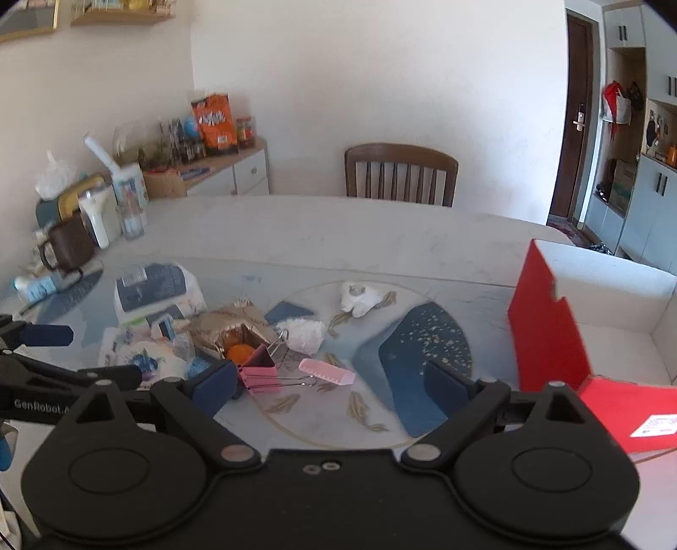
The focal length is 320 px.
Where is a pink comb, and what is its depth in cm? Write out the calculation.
Position in the image: (326, 372)
Edge pixels: (300, 362), (354, 381)
Size in the image = sqrt((354 - 300)^2 + (381 - 362)^2) = 57 px
Physical size ≈ 5.6 cm
Distance from the camera = focal length * physical size / size in the image = 320 * 5.6 / 57 = 31.4 cm
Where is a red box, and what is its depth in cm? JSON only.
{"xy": [550, 339], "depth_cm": 21.6}
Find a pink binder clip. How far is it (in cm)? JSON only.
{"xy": [260, 370], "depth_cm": 25.3}
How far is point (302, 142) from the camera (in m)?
1.213
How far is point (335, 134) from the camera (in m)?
1.157
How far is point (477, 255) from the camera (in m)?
0.484
